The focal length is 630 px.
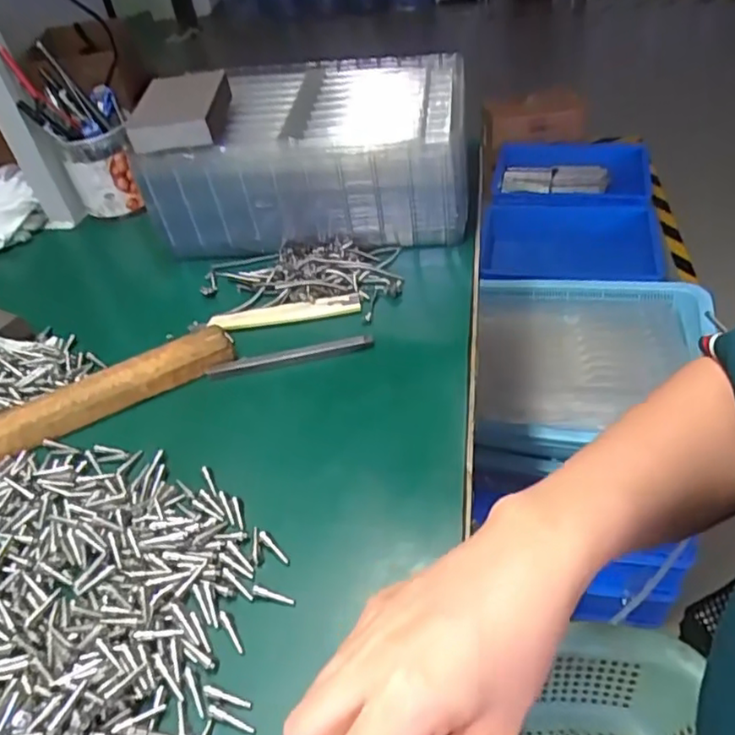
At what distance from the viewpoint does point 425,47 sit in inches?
102.24

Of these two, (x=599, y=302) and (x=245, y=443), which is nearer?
(x=245, y=443)

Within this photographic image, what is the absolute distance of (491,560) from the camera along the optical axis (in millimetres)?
257

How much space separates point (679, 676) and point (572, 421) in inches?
17.63

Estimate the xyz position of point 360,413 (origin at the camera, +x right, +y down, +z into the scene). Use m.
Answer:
(-0.005, 0.031, 0.424)

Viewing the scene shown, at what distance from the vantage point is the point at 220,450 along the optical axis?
0.406m

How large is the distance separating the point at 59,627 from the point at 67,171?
445 mm

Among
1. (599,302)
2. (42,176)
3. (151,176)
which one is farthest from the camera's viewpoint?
(599,302)

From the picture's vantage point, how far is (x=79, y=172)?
0.605 m

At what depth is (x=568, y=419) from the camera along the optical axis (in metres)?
0.774

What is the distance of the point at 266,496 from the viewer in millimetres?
376

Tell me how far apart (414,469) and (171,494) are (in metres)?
0.149

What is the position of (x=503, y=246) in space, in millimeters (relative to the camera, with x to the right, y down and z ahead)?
(332, -295, 1523)

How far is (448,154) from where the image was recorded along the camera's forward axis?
1.596 ft

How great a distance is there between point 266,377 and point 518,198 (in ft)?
4.163

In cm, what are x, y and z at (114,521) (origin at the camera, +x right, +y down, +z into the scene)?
(-14.8, 9.0, 36.5)

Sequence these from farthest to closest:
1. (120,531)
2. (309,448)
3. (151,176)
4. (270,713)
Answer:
(151,176) > (309,448) > (120,531) > (270,713)

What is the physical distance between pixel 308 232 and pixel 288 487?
0.835 feet

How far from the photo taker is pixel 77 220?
64.0cm

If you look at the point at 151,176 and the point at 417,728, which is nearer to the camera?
the point at 417,728

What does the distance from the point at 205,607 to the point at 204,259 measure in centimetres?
33.7

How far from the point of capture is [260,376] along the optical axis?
1.507 ft

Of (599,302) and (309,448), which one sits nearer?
(309,448)
